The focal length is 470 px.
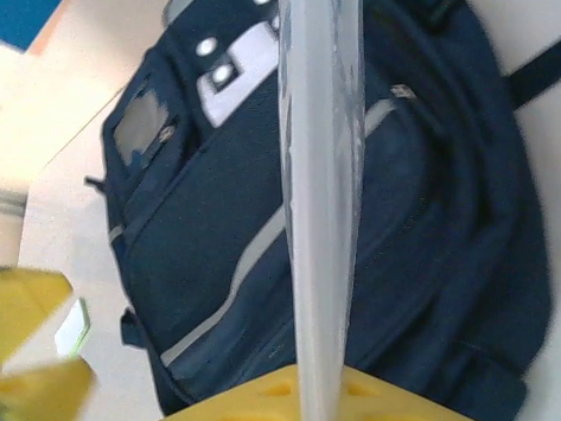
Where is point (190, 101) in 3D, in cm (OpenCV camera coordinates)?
(-7.0, -8.6, 37.4)

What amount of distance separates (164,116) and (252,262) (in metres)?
0.19

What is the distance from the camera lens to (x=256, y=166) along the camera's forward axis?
302 mm

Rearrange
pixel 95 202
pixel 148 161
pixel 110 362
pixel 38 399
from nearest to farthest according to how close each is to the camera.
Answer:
pixel 38 399 → pixel 148 161 → pixel 110 362 → pixel 95 202

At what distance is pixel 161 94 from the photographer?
0.41 meters

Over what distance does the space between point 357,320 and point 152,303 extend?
16.8 centimetres

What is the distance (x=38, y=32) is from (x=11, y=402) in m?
0.56

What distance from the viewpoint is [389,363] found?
0.23 metres

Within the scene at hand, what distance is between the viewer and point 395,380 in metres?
0.21

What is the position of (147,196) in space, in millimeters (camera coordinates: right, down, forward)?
(-107, -11, 383)

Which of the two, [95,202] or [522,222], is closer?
[522,222]

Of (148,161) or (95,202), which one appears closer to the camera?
(148,161)

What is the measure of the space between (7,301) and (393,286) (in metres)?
0.21

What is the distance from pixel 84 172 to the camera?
2.385 feet

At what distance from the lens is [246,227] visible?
0.969 ft

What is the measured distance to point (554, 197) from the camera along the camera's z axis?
242mm

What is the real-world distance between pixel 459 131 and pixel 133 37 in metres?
0.52

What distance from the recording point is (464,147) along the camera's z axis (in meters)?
0.22

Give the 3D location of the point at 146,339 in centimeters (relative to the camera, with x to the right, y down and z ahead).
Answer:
(-9.4, 9.2, 33.4)

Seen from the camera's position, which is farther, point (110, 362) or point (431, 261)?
point (110, 362)

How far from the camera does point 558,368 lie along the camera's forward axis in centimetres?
22.1

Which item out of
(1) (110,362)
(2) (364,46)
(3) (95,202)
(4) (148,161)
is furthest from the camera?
(3) (95,202)

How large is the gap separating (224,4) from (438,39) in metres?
0.20
